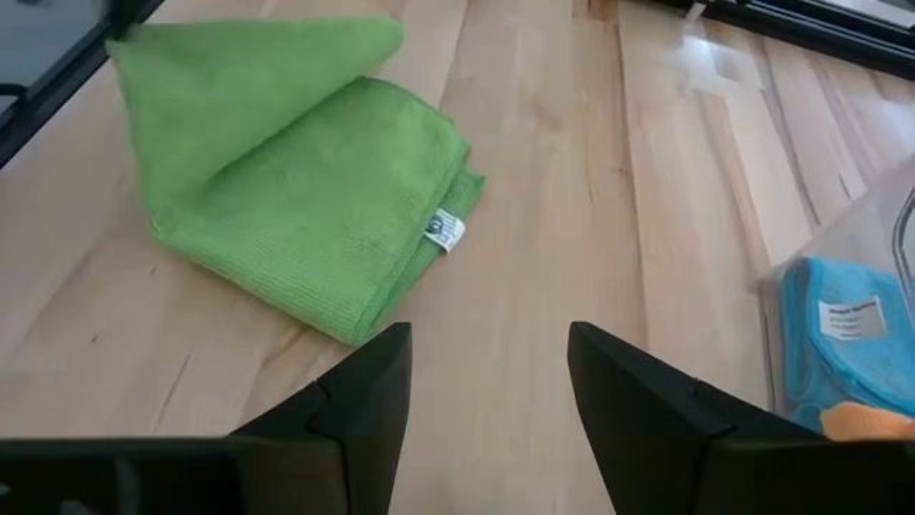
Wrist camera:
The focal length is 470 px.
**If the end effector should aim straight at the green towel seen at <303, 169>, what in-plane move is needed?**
91 mm to the left; 14 mm up

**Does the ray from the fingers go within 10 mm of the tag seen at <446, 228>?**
no

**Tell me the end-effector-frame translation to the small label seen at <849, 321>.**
201 mm to the right; 60 mm down; 123 mm forward

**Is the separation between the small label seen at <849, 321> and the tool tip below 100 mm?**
no

